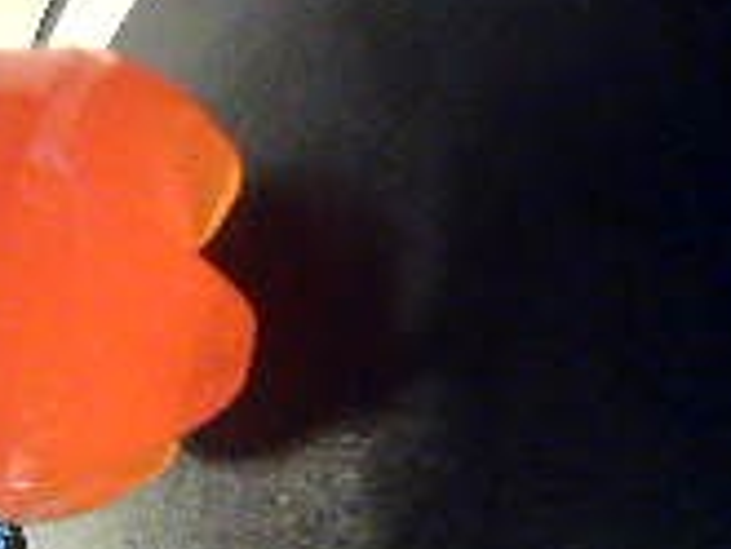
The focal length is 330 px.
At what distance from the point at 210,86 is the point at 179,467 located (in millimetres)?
96

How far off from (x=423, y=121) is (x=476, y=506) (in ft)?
0.143

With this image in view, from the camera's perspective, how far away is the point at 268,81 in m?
0.063

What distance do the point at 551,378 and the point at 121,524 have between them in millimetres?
110

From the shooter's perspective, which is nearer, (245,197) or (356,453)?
(356,453)

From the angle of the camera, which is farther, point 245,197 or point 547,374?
point 245,197

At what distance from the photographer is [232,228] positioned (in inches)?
2.28

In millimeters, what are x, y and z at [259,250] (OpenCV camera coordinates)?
(-17, -4, 52)

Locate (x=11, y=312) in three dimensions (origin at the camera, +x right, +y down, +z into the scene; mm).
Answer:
(-18, 2, 11)

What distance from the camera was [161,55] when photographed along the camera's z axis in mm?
125

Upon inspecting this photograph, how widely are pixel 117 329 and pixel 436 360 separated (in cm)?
2.9

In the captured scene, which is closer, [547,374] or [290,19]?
[547,374]

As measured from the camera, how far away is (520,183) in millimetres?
33

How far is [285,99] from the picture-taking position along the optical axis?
57mm

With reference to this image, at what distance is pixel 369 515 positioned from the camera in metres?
0.034

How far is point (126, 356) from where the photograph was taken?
20 millimetres

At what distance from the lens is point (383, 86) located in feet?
0.149

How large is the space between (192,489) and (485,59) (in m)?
0.083

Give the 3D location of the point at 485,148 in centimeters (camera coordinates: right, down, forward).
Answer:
(1.4, -1.4, 3.6)

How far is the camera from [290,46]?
2.41 inches
